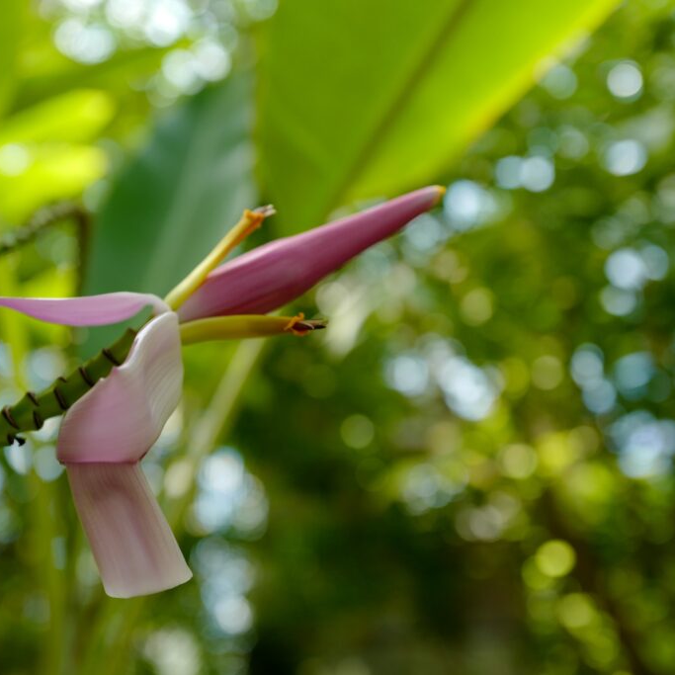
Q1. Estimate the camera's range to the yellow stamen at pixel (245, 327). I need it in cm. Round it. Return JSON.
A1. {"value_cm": 68}

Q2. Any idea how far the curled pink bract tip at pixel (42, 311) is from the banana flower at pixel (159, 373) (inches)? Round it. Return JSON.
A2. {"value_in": 3}

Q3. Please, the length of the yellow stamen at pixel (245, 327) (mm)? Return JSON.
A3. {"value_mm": 81}

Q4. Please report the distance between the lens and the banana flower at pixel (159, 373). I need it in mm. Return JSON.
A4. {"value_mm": 598}

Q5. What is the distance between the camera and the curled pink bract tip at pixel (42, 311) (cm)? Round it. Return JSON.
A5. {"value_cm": 62}

